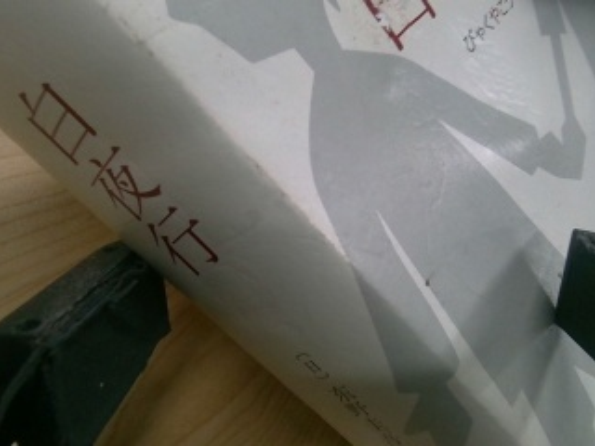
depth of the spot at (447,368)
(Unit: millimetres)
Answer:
65 millimetres.
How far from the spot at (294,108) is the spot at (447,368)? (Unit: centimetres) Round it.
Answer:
Estimated: 5 centimetres.
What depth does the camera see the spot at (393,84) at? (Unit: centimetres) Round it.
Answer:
Roughly 7 centimetres from the viewpoint.
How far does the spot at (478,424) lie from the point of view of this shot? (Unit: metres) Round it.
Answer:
About 0.07 metres from the camera.
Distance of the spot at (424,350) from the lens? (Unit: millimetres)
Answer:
Close to 64 millimetres.
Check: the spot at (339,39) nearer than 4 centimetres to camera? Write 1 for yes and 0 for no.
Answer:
0
